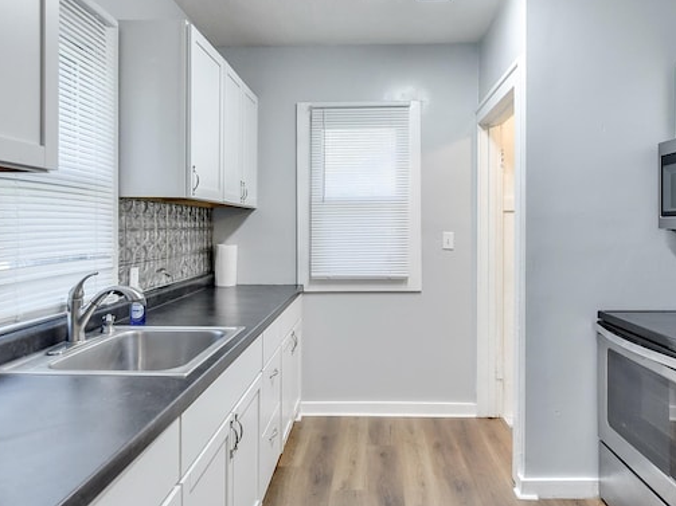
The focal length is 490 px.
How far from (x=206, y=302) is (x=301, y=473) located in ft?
3.30

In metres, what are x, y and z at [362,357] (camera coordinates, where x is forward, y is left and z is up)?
(3.36, -0.17, -0.71)

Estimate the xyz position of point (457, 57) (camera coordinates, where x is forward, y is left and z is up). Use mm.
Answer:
(3222, -799, 1309)

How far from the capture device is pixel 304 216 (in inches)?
132

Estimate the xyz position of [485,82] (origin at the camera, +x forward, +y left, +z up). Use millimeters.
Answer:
(3002, -923, 1064)

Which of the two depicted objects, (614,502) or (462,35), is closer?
(614,502)

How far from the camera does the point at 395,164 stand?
3.27 m

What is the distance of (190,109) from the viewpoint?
2.10 meters

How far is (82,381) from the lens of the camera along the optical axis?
1.27m

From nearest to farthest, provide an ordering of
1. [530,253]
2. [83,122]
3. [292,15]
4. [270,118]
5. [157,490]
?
[157,490] → [83,122] → [530,253] → [292,15] → [270,118]

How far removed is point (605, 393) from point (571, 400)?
0.15m

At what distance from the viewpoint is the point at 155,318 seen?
2143 millimetres

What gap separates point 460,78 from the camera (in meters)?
3.22

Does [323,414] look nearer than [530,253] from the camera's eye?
No

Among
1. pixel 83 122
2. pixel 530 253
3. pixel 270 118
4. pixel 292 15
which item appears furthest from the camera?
pixel 270 118

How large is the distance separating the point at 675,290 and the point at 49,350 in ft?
8.31

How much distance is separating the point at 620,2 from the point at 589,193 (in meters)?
0.90

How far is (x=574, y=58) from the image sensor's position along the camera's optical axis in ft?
7.21

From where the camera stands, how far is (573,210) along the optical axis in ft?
7.29

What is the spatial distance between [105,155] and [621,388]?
2.34m

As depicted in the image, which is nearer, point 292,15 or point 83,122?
point 83,122

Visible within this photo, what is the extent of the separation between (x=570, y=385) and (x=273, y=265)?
199cm

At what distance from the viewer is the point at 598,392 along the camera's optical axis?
2216mm
